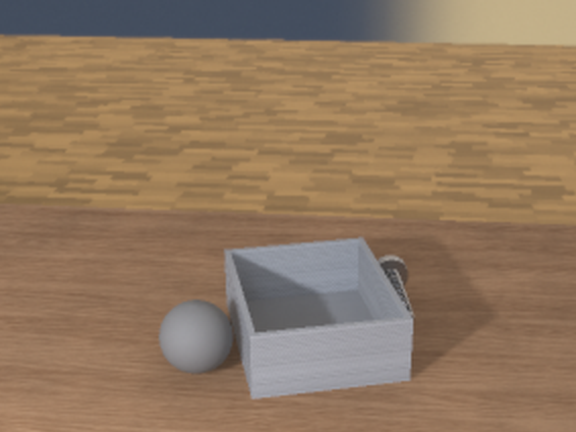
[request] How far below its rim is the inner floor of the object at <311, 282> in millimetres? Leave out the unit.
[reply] 34
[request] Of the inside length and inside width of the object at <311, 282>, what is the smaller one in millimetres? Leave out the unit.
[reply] 79
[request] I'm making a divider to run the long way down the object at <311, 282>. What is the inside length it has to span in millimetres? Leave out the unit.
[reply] 97
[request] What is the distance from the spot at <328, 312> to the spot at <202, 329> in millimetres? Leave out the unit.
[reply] 101
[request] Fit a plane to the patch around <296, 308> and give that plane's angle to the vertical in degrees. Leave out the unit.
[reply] 90
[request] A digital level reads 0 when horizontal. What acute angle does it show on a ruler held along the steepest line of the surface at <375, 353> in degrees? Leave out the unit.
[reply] 90
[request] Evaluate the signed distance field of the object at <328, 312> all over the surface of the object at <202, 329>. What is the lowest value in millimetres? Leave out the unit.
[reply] 5
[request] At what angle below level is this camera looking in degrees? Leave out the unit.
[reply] 23
